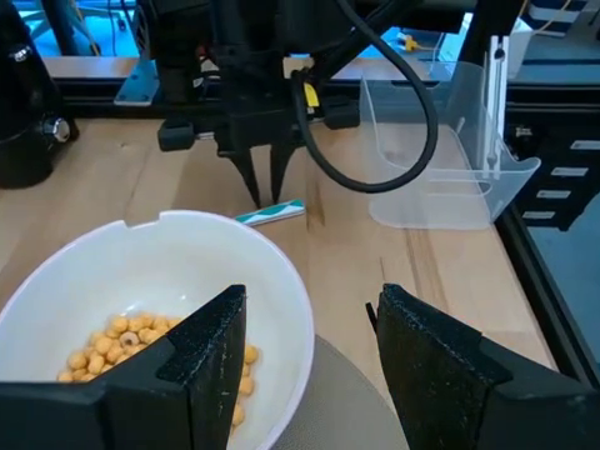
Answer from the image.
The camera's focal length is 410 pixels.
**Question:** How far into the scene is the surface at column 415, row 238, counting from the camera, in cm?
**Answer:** 40.1 cm.

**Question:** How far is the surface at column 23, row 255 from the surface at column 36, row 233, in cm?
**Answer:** 2.9 cm.

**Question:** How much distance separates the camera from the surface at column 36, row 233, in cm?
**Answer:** 38.3 cm.

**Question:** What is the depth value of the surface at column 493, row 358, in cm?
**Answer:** 6.8 cm.

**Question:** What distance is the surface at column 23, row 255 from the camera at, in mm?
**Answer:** 363 mm.

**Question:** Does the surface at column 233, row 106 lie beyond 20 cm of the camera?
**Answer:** Yep.

